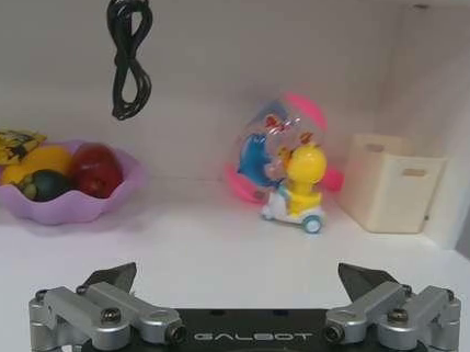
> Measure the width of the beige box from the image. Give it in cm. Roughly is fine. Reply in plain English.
The true width of the beige box is 14 centimetres.
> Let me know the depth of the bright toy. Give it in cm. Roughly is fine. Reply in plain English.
Measured from the camera, the bright toy is 58 centimetres away.
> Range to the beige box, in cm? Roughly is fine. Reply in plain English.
The camera sees the beige box at a depth of 59 centimetres.
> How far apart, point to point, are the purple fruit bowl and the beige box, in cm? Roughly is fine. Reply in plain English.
As the crow flies, the purple fruit bowl to the beige box is 45 centimetres.
